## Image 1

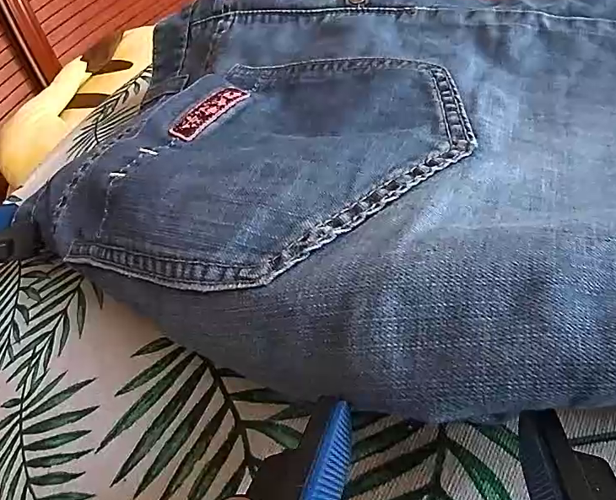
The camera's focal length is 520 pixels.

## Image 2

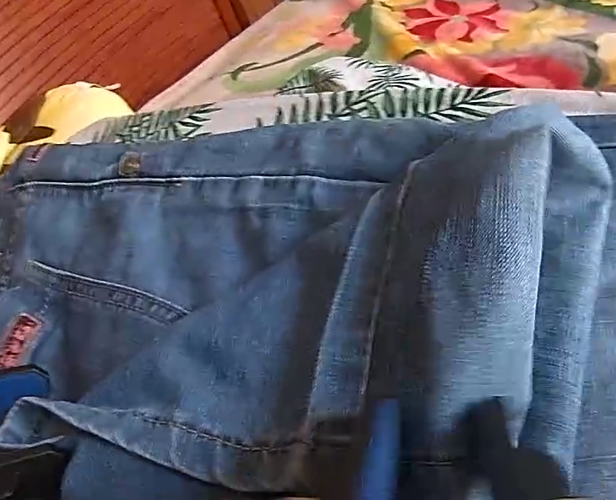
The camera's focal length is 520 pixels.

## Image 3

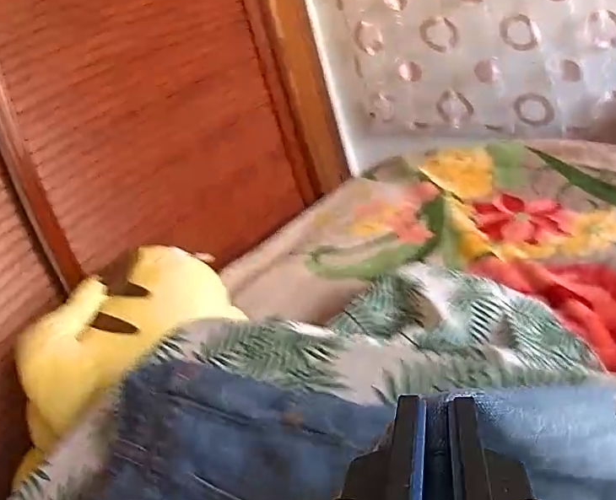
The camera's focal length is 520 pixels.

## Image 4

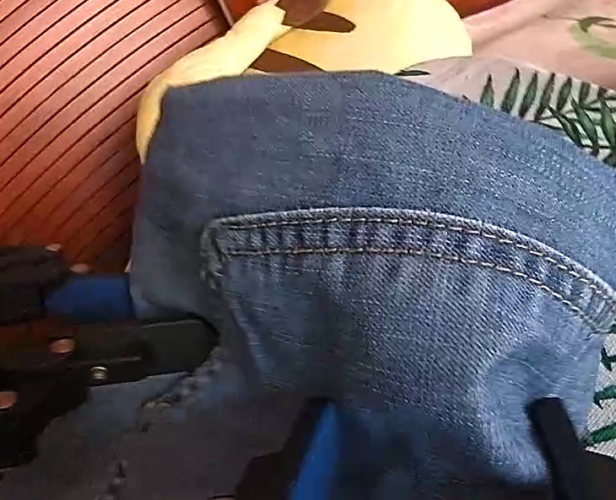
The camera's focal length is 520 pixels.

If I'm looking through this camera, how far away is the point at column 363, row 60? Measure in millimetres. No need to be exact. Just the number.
454
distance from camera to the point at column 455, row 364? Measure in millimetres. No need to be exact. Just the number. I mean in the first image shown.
122
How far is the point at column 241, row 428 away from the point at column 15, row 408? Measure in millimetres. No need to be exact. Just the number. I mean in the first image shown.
139
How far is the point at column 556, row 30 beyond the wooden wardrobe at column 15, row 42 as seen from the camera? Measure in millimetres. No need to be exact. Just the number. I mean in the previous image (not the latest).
868
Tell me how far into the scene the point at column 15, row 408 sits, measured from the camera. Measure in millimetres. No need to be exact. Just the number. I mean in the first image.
233
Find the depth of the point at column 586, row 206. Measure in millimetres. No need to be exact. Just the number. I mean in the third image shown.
1004
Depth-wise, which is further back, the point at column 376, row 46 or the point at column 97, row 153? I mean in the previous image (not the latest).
point at column 376, row 46
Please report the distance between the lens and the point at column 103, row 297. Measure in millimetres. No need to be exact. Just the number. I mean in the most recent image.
168
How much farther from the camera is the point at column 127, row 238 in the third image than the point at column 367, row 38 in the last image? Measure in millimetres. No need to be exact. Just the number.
505
